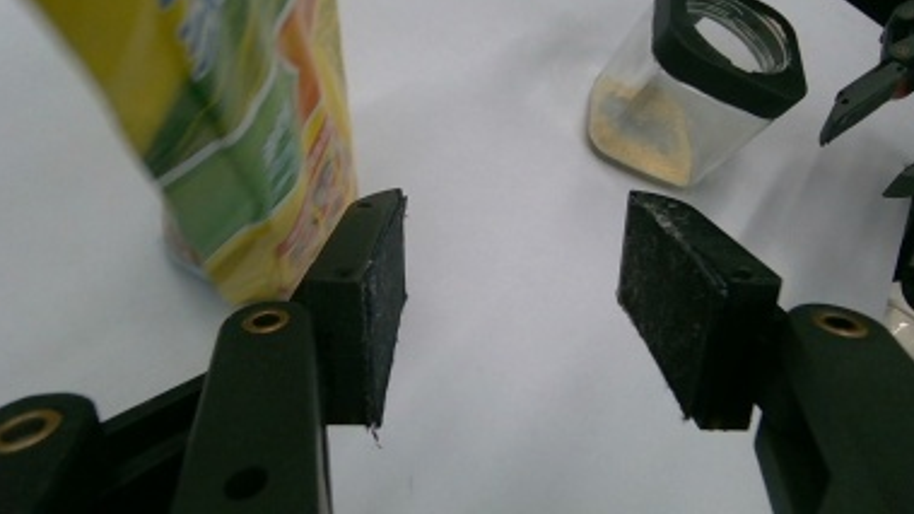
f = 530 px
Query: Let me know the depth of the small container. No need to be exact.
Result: 23 centimeters
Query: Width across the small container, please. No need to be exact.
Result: 8 centimeters
